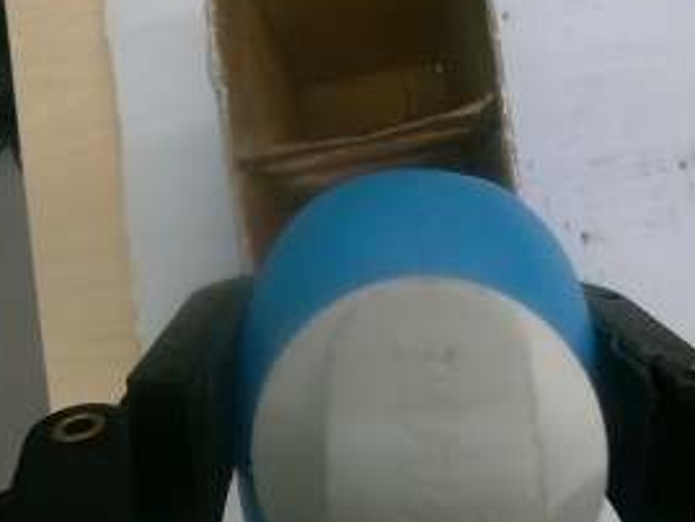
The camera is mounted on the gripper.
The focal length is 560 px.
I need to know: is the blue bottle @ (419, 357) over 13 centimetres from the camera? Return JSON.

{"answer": false}

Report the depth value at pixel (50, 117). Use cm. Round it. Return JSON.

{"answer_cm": 43}

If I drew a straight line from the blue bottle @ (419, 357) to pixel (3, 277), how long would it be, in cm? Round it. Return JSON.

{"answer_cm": 128}

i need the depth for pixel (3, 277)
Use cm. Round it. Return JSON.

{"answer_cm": 113}

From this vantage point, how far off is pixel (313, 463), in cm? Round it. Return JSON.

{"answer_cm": 6}

